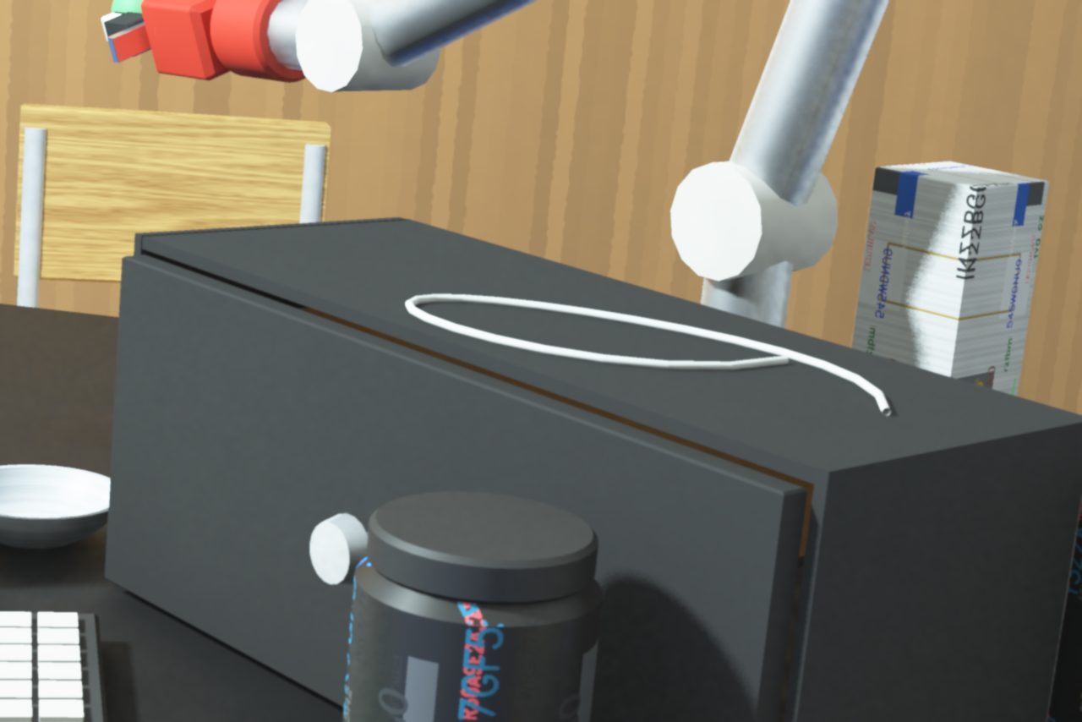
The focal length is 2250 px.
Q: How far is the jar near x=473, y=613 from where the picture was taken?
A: 701 mm
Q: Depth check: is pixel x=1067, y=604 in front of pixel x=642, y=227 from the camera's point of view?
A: yes
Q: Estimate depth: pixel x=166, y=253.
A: 986 mm
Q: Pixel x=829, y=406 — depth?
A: 813 mm
